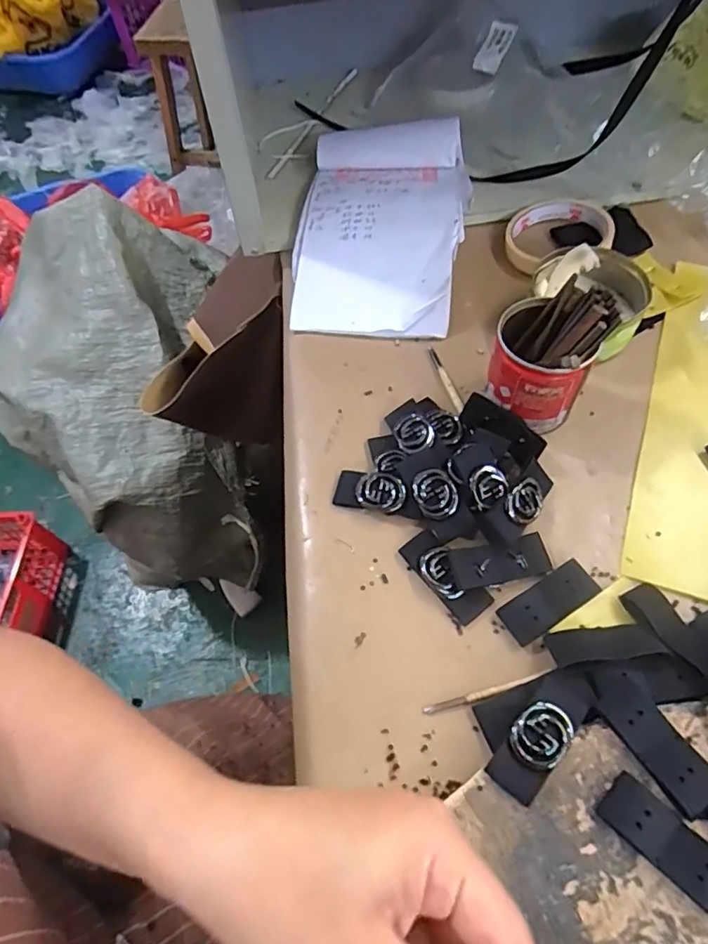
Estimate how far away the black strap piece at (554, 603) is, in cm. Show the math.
Endpoints: (508, 631), (589, 575)
Real size ≈ 5.9 cm
Apparent size = √((589 - 508)² + (631 - 575)²) = 98 px
Focal length ≈ 560 px
Depth = focal length × real size / apparent size = 560 × 5.9 / 98 = 33.7 cm
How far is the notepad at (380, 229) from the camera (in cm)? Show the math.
Endpoints: (380, 126), (380, 338)
Real size ≈ 18.8 cm
Apparent size = 338 - 126 = 212 px
Depth = focal length × real size / apparent size = 560 × 18.8 / 212 = 49.7 cm
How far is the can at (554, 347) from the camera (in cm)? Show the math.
Endpoints: (607, 290), (529, 428)
Real size ≈ 10.6 cm
Apparent size = √((607 - 529)² + (428 - 290)²) = 159 px
Depth = focal length × real size / apparent size = 560 × 10.6 / 159 = 37.3 cm
